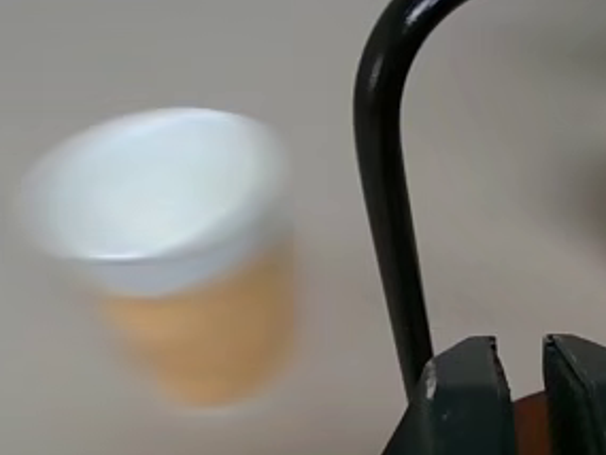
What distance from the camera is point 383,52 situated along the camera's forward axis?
0.08 metres

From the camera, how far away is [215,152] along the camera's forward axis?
284 millimetres

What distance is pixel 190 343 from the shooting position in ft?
0.90

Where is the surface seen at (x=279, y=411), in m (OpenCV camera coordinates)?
(-0.008, 0.062, 0.284)

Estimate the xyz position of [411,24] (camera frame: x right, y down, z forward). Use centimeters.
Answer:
(1.1, -2.0, 8.2)

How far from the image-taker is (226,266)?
0.858 ft

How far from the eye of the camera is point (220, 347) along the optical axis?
0.28 meters

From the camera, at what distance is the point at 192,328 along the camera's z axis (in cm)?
27.0

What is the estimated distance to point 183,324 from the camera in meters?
0.27

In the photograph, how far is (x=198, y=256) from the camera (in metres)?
0.25

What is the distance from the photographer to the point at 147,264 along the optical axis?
0.809 ft

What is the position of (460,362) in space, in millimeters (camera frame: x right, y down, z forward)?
(16, 13, 82)
